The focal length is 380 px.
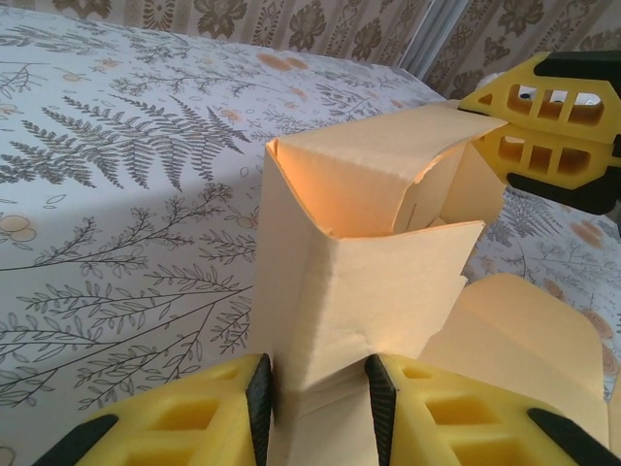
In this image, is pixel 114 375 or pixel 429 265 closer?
pixel 429 265

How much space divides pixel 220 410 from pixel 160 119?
0.236m

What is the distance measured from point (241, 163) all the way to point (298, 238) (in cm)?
19.7

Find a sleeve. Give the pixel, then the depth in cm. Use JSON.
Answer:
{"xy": [359, 262], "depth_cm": 6.9}

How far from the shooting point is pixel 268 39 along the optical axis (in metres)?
0.498

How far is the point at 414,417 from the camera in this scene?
0.062 m

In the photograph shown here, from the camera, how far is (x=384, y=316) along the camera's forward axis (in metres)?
0.083

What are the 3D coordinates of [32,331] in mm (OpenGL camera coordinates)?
(-99, -34, -132)

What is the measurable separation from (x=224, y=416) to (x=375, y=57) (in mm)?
701

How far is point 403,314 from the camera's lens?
0.286 feet

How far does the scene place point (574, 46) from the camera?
55.7 cm

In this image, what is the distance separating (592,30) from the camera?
539 millimetres

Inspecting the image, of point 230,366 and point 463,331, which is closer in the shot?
point 230,366

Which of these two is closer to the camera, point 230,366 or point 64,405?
point 230,366

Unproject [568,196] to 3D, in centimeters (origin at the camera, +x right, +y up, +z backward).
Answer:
(9.8, 1.4, -14.5)

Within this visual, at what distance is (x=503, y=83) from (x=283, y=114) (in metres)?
0.223

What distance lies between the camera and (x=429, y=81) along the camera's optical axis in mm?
731

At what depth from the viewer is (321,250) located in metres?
0.066
